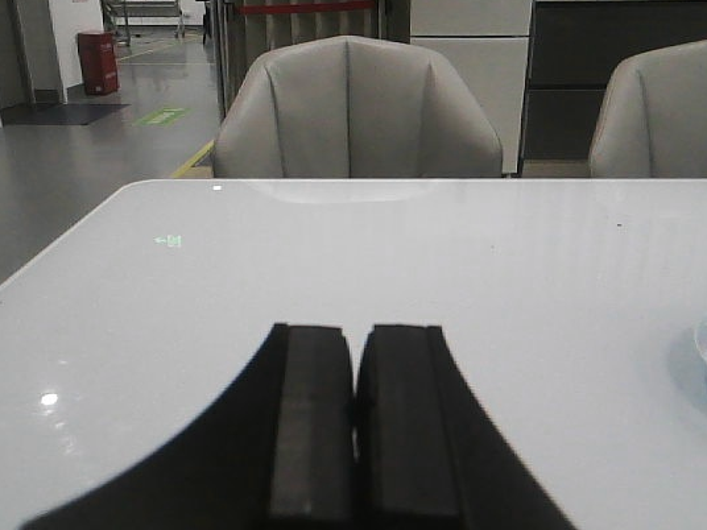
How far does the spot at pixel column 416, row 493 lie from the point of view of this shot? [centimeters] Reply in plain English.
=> The spot at pixel column 416, row 493 is at a depth of 7.6 cm.
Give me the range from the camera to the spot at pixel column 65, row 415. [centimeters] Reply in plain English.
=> The range from the camera to the spot at pixel column 65, row 415 is 42.8 cm.
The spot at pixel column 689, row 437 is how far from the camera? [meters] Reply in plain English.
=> Measured from the camera, the spot at pixel column 689, row 437 is 0.403 m away.
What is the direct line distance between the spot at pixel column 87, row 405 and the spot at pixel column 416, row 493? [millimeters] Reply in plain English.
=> Measured point to point, the spot at pixel column 87, row 405 and the spot at pixel column 416, row 493 are 411 mm apart.
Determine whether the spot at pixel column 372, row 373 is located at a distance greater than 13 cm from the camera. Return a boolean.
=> False
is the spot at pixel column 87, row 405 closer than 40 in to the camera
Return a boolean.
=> True
